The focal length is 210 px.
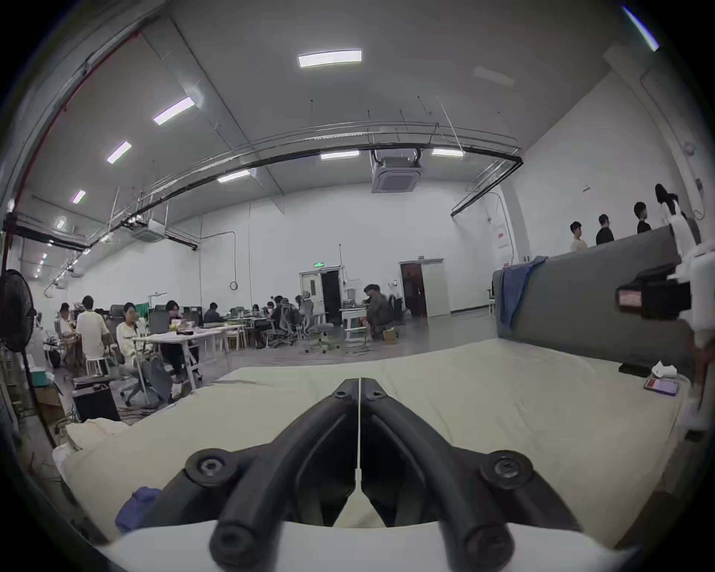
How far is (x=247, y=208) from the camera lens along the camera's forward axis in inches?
290.55

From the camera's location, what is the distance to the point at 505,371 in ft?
2.56

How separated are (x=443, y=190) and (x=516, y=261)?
3896 mm

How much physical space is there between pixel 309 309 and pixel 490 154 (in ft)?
16.98

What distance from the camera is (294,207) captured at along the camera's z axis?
7409mm

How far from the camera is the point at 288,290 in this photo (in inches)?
284.77

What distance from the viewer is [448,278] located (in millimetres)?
7315

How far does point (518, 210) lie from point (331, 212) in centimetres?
708.4

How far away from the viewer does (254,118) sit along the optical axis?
3407 millimetres

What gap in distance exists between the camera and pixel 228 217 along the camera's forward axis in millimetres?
7346

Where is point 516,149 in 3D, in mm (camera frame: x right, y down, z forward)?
(4086, -3543, 3664)

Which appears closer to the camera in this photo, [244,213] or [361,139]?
[361,139]

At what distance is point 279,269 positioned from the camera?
23.824 feet

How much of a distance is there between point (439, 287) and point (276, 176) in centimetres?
692.4

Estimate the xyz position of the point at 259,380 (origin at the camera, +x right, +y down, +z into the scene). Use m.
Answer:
(-0.568, 0.543, 1.071)

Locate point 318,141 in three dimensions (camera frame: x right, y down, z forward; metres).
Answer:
(-1.041, -3.825, 4.691)

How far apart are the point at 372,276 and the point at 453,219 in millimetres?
3908

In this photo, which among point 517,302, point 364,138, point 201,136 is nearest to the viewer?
point 517,302

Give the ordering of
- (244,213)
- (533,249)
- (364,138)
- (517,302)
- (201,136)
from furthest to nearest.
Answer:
(244,213), (533,249), (364,138), (201,136), (517,302)

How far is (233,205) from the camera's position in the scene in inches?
291.03

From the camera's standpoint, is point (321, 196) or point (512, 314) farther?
point (321, 196)

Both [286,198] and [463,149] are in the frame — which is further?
[286,198]

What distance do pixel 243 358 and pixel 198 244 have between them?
21.396 ft
